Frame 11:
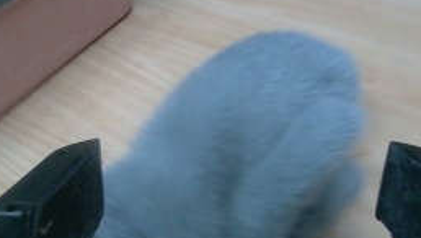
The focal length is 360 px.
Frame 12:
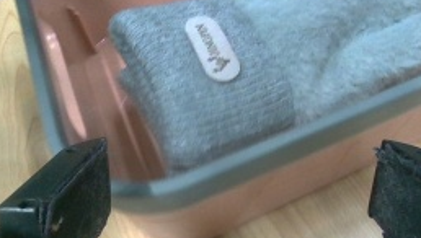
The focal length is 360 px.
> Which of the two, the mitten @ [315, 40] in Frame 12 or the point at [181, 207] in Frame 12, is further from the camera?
The mitten @ [315, 40] in Frame 12.
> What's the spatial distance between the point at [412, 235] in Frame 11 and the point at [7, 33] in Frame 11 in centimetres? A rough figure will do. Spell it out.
Twenty-seven centimetres.
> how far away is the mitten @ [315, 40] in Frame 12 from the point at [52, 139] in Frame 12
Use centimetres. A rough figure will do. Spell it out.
Twelve centimetres.
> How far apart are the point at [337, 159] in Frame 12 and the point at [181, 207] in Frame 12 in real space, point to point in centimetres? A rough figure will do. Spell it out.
Eight centimetres.
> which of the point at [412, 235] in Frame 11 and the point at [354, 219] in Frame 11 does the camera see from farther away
The point at [354, 219] in Frame 11.
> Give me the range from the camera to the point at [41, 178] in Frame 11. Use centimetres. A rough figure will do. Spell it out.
Seven centimetres.
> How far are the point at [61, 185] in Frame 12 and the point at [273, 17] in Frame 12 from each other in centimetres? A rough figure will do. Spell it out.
Fourteen centimetres.
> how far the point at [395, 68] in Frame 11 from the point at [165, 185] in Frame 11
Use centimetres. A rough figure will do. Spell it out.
Twenty centimetres.
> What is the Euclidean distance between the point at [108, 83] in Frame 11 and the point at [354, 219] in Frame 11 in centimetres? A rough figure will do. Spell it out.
Twenty-one centimetres.
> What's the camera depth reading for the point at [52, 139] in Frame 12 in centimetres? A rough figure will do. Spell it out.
Twelve centimetres.
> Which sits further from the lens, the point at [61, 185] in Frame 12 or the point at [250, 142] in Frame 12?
The point at [250, 142] in Frame 12.
